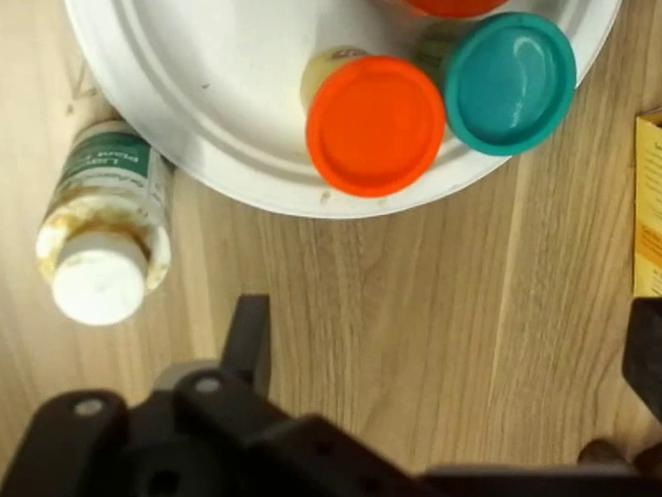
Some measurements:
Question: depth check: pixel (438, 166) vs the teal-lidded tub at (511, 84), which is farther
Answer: pixel (438, 166)

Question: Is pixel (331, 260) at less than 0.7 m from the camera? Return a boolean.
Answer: true

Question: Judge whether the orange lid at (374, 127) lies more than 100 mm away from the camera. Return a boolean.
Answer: true

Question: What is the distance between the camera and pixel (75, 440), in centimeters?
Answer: 9.9 cm

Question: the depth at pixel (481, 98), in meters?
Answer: 0.238 m

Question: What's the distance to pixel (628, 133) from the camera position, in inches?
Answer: 12.8 in

